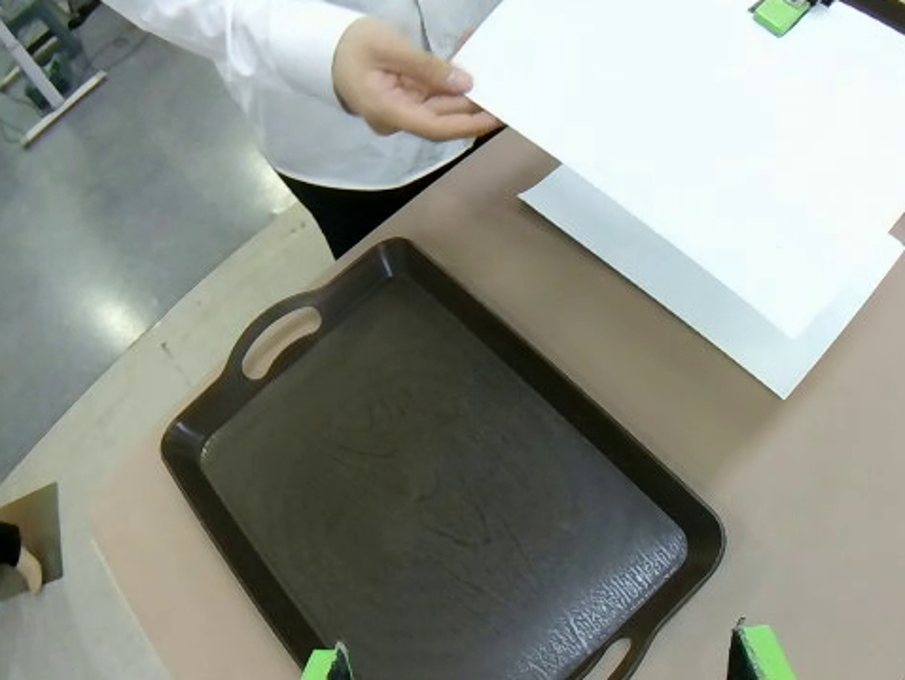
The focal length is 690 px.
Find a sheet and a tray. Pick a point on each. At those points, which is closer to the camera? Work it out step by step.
Sheet: at (762, 150), depth ≈ 38.2 cm
Tray: at (417, 497), depth ≈ 52.0 cm
Depths: 38.2 < 52.0
Closer: sheet
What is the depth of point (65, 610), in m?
1.46
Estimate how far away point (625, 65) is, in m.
0.41
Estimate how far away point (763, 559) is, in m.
0.47
